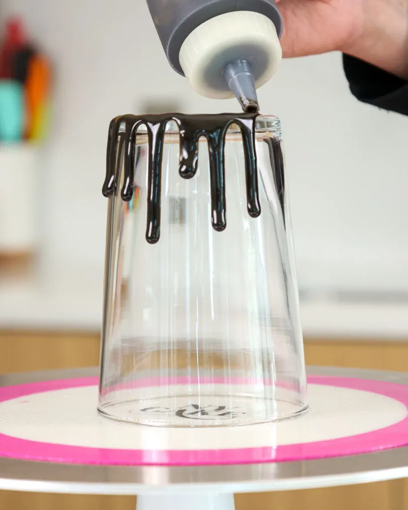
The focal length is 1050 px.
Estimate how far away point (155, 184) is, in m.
0.422
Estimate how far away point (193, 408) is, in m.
0.428
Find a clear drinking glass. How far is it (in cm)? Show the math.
Position in the image: (202, 297)
Edge pixels: (195, 424), (233, 126)
Span in the image = sqrt((233 - 195)^2 + (424 - 126)^2) = 300 px
Physical span ≈ 12.4 cm
Depth = focal length * physical span / span in the image = 1050 * 12.4 / 300 = 43.4 cm
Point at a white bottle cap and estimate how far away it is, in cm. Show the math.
Position in the image: (229, 49)
Edge pixels: (184, 70), (275, 32)
Span in the image = sqrt((275 - 184)^2 + (70 - 32)^2) = 99 px
Physical span ≈ 4.3 cm
Depth = focal length * physical span / span in the image = 1050 * 4.3 / 99 = 45.6 cm
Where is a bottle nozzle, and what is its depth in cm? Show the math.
Position in the image: (242, 84)
Edge pixels: (233, 61), (253, 111)
Span in the image = sqrt((253 - 233)^2 + (111 - 61)^2) = 54 px
Physical span ≈ 2.3 cm
Depth = focal length * physical span / span in the image = 1050 * 2.3 / 54 = 44.7 cm
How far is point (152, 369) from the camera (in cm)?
43.6
